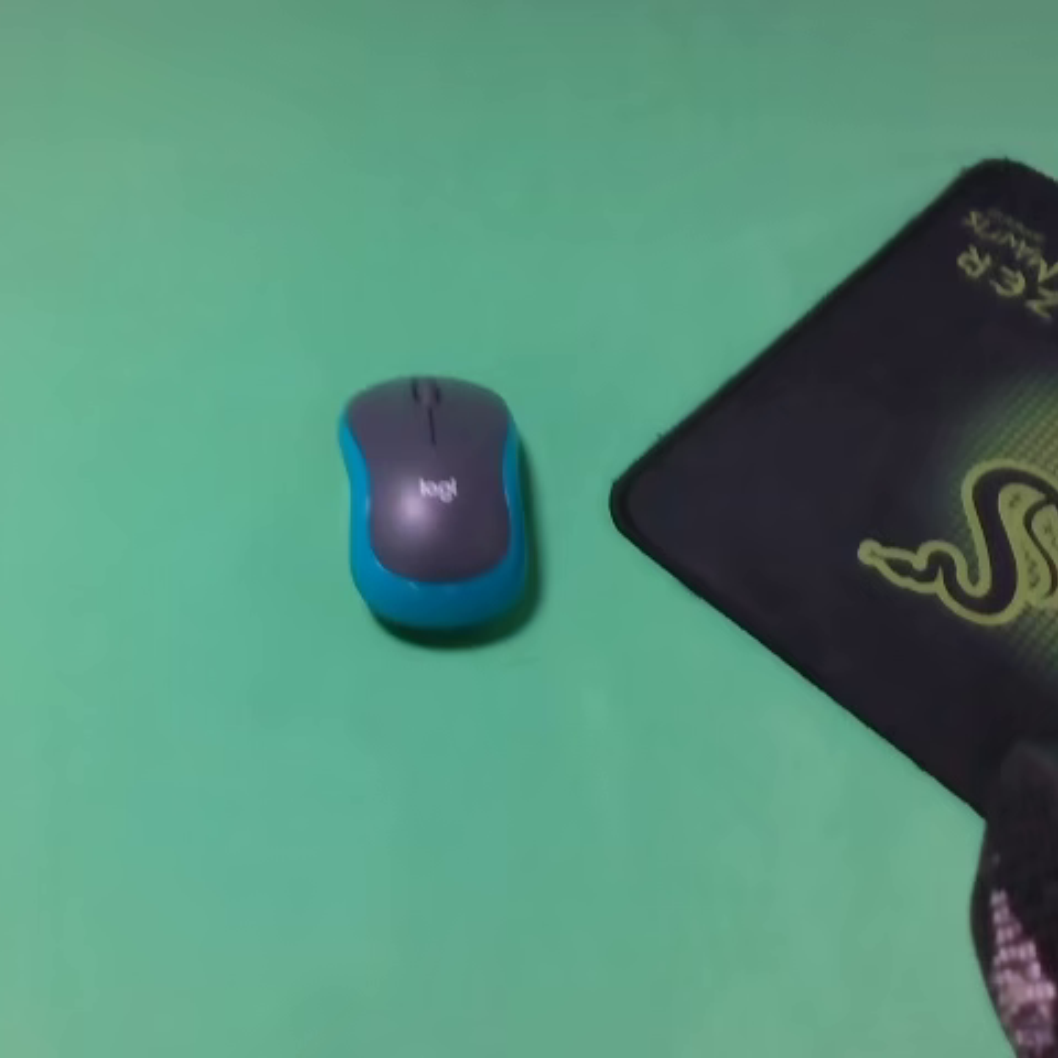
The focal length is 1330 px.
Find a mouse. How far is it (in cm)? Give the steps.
Position in the image: (433, 510)
Edges: (350, 512), (524, 496)
Apparent size = sqrt((524 - 350)^2 + (512 - 496)^2) = 175 px
Real size ≈ 5.5 cm
Distance from the camera = focal length * real size / apparent size = 1330 * 5.5 / 175 = 41.8 cm
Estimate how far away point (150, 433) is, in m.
0.46
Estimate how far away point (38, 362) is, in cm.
47.9
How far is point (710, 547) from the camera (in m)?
0.44
